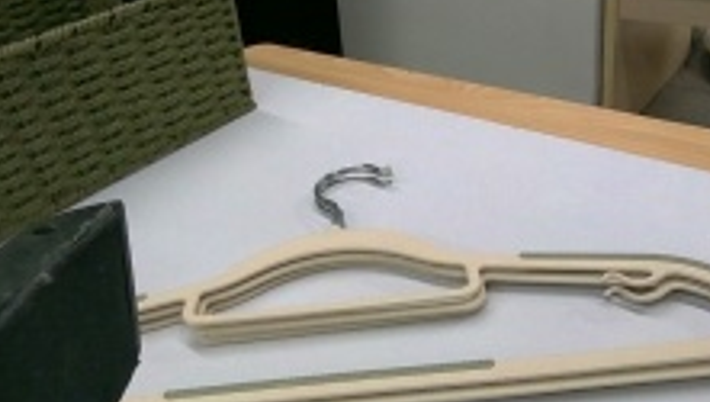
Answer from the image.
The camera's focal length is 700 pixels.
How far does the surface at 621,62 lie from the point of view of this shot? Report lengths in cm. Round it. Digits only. 158
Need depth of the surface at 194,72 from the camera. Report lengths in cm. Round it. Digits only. 56
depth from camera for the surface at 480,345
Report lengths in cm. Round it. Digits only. 34
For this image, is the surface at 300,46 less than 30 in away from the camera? Nope
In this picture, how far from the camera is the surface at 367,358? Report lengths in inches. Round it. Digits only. 13
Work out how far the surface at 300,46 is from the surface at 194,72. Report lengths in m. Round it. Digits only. 1.08
